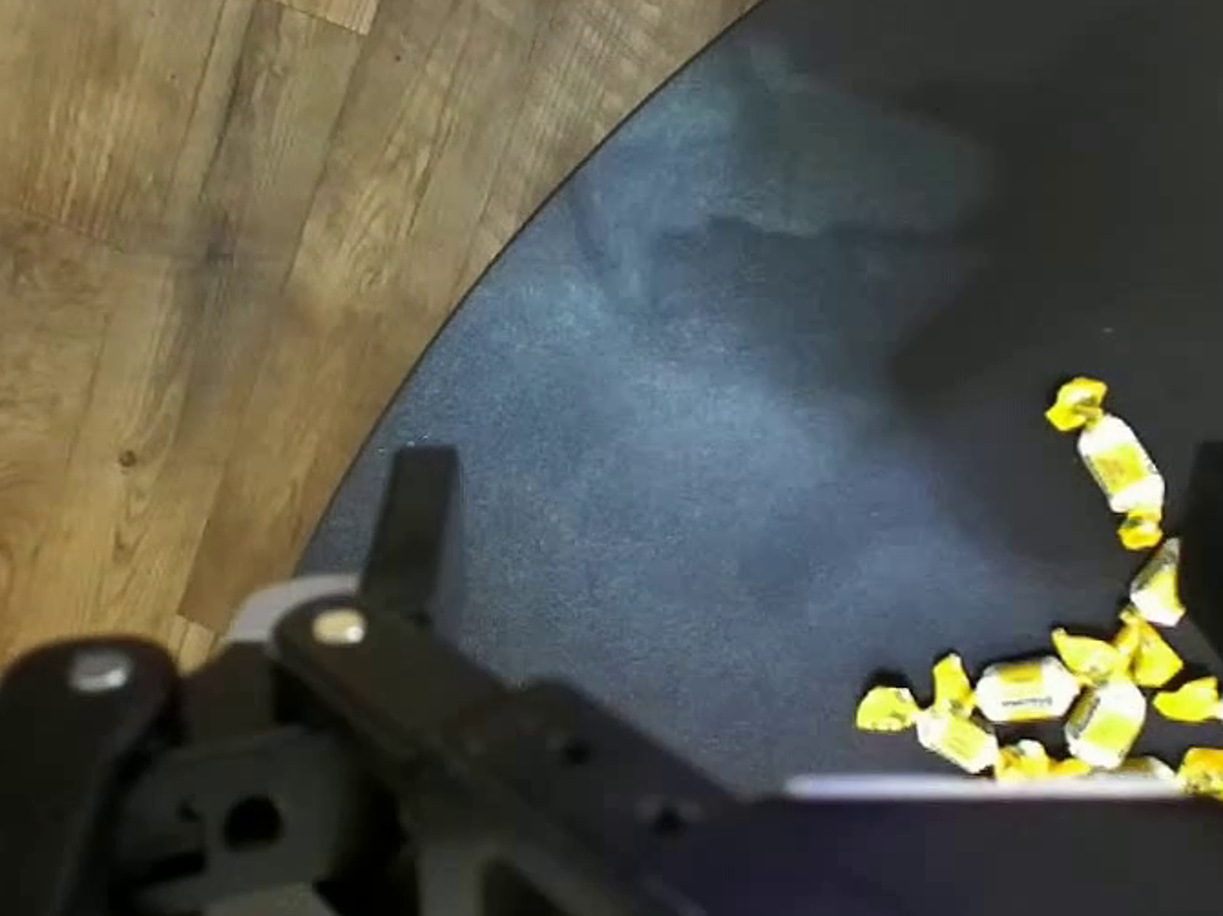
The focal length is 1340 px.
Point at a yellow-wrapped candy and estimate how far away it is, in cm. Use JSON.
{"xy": [1114, 455], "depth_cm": 38.6}
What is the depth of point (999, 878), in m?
0.088
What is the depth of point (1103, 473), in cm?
38.8
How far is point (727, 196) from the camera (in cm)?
39.9
